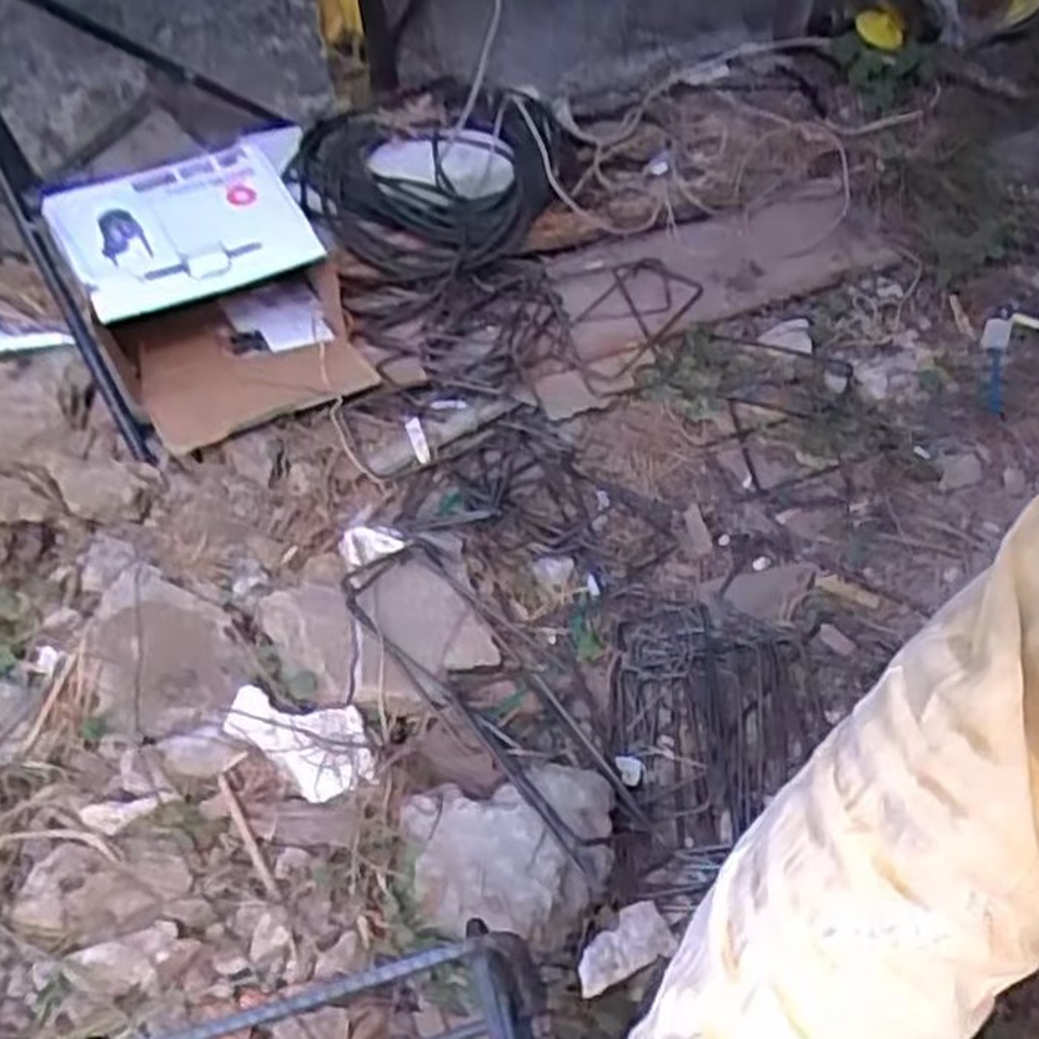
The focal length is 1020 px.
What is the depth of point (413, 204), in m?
1.169
